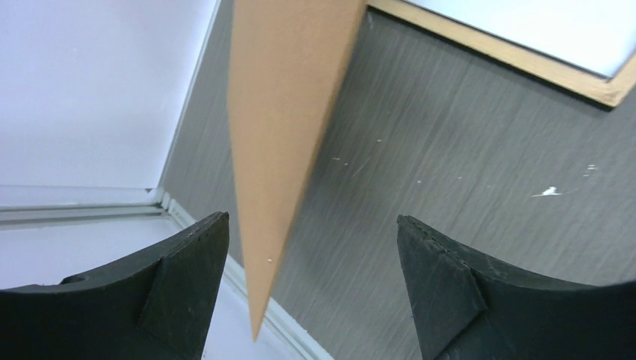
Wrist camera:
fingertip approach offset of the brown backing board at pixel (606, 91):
0.155 meters
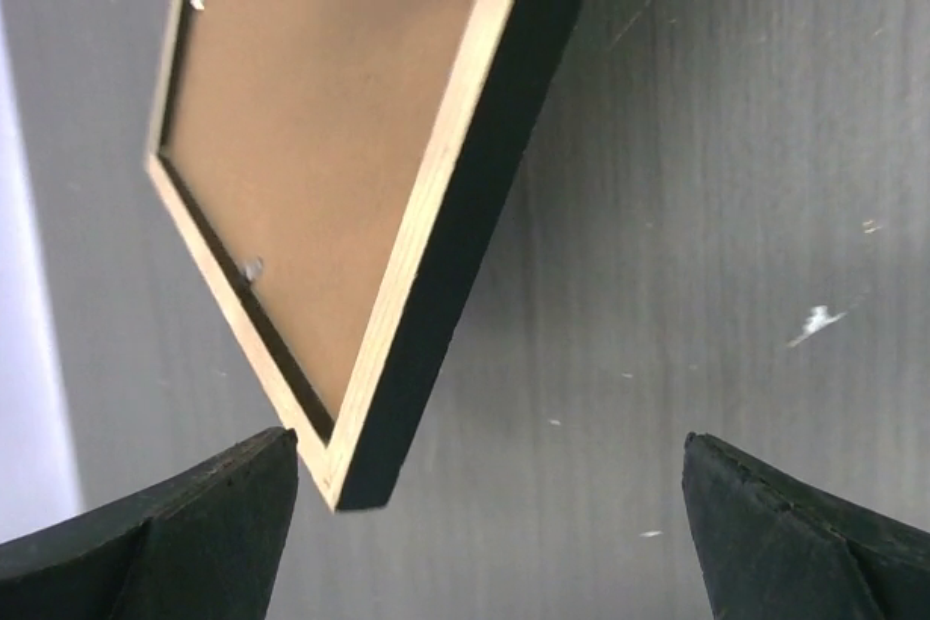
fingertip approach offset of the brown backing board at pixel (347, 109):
0.139 meters
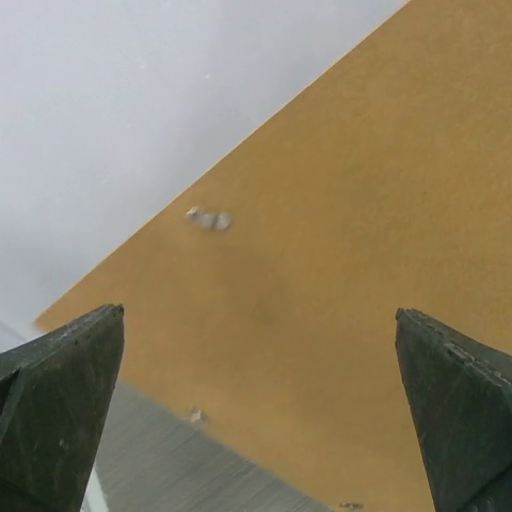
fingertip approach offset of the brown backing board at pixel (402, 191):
0.100 meters
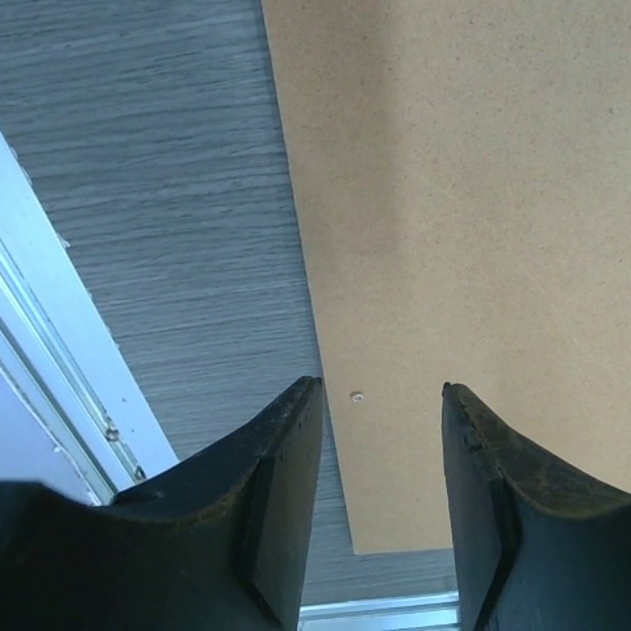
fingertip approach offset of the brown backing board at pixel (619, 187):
0.063 meters
